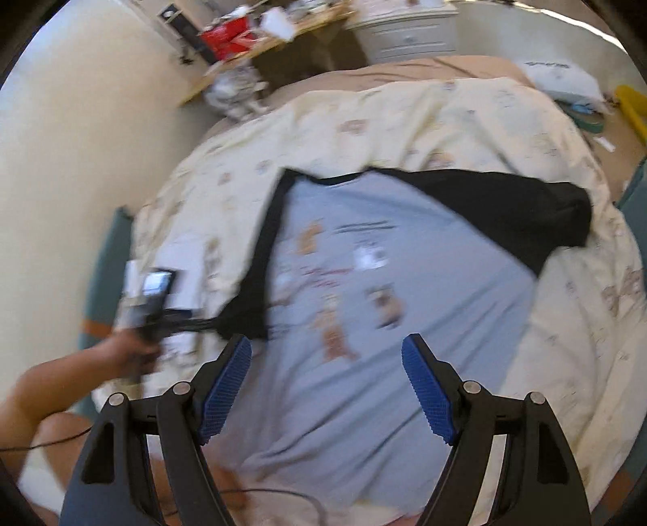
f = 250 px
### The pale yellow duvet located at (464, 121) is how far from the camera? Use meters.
0.384 m

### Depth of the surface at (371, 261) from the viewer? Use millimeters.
414 mm

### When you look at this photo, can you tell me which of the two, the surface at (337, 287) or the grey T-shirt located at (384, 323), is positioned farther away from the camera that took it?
the surface at (337, 287)

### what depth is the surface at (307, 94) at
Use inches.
23.7 in

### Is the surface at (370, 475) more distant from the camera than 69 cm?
no

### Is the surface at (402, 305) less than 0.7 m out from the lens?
yes

